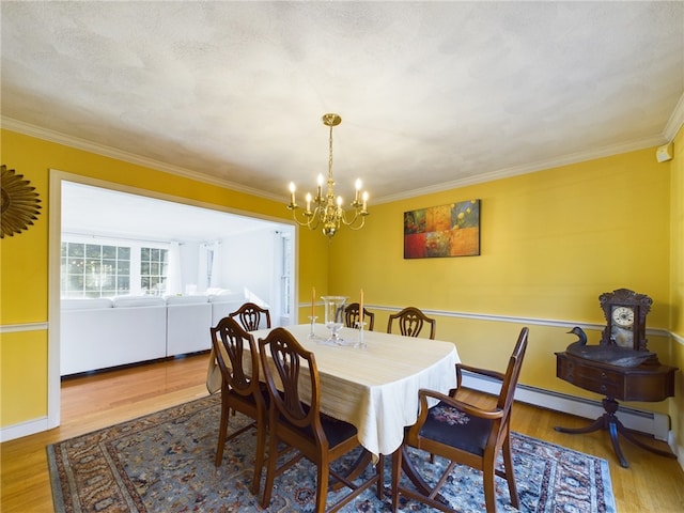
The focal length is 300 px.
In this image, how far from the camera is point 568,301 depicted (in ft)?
9.38

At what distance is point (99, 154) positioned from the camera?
2.75m

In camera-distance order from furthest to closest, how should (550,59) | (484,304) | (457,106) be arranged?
(484,304)
(457,106)
(550,59)

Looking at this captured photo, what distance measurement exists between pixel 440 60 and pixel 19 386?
3.83 meters

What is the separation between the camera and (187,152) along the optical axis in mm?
2818

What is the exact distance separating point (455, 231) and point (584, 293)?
1.38 metres

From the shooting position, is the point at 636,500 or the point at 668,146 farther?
the point at 668,146

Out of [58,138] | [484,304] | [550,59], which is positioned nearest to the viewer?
[550,59]

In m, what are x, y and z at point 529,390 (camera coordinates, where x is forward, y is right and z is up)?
(3.03, 1.91, -1.36)

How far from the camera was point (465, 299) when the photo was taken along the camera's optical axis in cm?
354

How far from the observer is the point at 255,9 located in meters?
1.28

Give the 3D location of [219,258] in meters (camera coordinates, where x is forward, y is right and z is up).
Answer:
(8.13, -3.35, -0.04)

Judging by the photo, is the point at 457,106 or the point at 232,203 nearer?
the point at 457,106

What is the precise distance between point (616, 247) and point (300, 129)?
2.92 meters

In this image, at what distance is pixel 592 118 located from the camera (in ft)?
7.12

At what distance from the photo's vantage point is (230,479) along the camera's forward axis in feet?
6.15

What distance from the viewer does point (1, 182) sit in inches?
90.2

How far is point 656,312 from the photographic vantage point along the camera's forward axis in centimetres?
245

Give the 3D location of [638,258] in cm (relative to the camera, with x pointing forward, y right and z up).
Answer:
(254, 253, -1)

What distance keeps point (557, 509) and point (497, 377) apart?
0.73 m

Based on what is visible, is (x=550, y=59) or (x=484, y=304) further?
(x=484, y=304)

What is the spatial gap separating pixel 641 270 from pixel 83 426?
194 inches

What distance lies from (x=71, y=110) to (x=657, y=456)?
4897mm
